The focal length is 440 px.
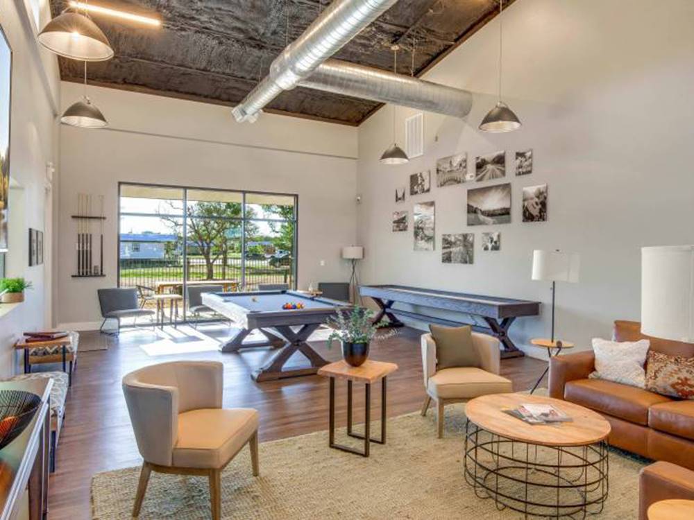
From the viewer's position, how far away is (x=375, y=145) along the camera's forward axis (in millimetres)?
10102

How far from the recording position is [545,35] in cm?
611

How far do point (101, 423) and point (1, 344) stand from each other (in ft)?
3.34

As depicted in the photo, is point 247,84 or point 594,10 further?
point 247,84

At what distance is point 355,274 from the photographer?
10.8m

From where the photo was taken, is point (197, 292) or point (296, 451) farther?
point (197, 292)

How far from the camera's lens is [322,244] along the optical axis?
34.4 ft

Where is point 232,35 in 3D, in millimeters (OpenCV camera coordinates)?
(-1828, -3594, 7059)

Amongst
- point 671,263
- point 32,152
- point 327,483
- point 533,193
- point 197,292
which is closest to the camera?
point 671,263

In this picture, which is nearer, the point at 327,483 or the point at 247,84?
the point at 327,483

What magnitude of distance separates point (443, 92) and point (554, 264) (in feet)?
12.5

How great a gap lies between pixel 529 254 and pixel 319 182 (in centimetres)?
550

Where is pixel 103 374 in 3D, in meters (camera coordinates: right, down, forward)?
(-2.91, 1.37, 5.26)

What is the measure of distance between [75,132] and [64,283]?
2.79m

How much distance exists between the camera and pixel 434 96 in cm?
707

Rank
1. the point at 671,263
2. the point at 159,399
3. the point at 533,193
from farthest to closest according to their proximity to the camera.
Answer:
the point at 533,193, the point at 159,399, the point at 671,263

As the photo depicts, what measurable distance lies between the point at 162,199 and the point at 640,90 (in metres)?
8.12

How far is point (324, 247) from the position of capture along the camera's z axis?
10523mm

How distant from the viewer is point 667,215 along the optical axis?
481 cm

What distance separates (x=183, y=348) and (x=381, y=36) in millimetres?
5885

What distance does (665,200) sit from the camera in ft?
15.8

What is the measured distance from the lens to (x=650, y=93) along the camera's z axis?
4.97 metres

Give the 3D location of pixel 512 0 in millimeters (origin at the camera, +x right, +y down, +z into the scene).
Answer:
(2458, -3859, 6547)
